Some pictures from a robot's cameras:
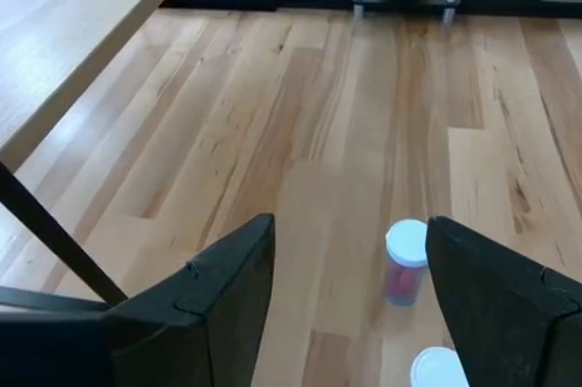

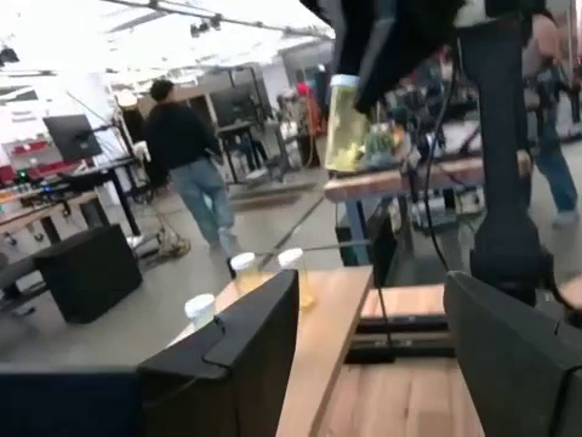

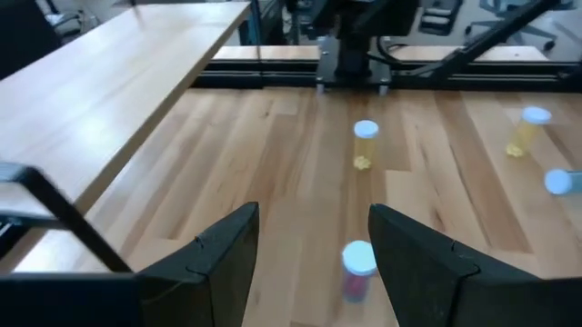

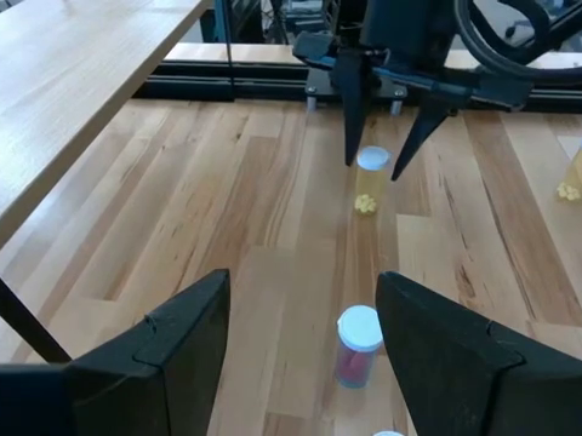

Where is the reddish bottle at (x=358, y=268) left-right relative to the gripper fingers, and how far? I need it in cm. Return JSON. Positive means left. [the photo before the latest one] {"left_cm": -3.7}
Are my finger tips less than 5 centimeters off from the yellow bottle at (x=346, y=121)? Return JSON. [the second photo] {"value": false}
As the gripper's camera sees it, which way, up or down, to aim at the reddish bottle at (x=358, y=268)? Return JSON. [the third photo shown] {"value": "down"}
